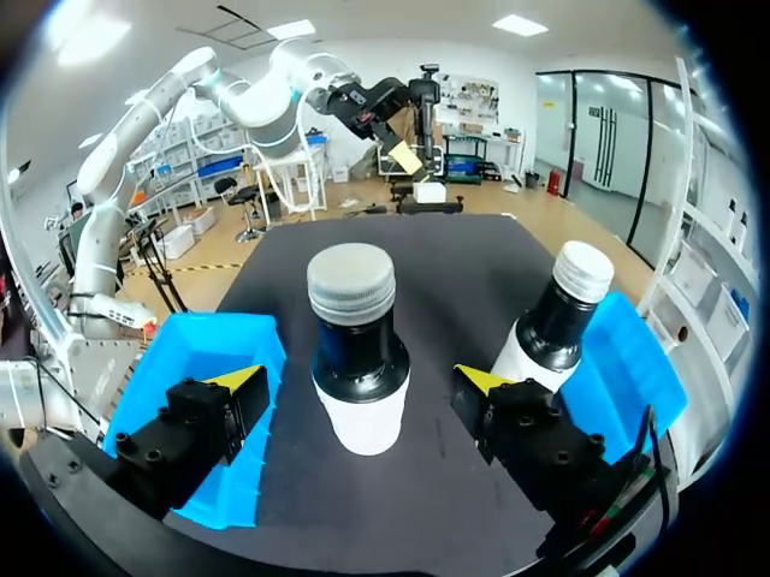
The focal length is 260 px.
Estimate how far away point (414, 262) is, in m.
0.47
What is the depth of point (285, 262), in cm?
48.7
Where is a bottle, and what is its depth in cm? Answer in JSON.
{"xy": [542, 351], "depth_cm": 13.4}
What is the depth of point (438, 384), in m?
0.27
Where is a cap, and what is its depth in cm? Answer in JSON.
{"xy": [351, 277], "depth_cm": 10.5}
